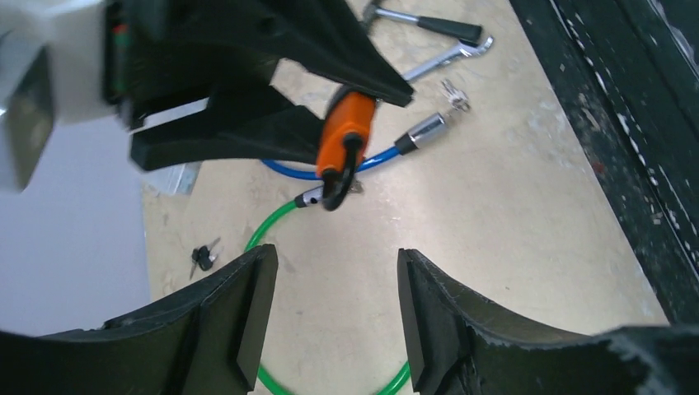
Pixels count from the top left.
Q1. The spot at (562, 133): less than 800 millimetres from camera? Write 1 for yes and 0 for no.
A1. 1

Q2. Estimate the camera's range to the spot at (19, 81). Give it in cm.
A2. 11.4 centimetres

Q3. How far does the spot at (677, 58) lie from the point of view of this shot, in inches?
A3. 11.9 inches

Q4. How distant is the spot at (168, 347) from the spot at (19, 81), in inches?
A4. 4.4 inches

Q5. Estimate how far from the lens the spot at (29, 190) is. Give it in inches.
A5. 21.6 inches

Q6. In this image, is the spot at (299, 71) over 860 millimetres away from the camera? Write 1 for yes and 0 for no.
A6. 0

